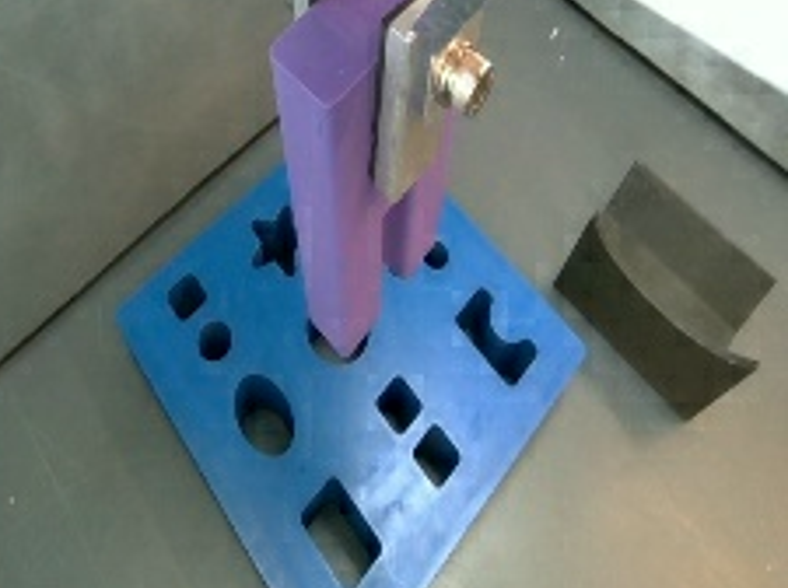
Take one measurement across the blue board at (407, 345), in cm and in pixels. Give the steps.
Actual span: about 23.1 cm
Endpoints: (225, 506), (507, 259)
Apparent span = sqrt((507 - 225)^2 + (506 - 259)^2) = 375 px
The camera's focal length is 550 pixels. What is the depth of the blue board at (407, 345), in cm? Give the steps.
Depth = focal length * actual span / apparent span = 550 * 23.1 / 375 = 33.9 cm
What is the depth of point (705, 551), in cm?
36.6
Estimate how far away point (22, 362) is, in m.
0.409
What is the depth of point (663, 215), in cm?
44.6
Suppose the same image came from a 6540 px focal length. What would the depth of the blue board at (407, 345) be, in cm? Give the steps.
Depth = focal length * actual span / apparent span = 6540 * 23.1 / 375 = 402.9 cm
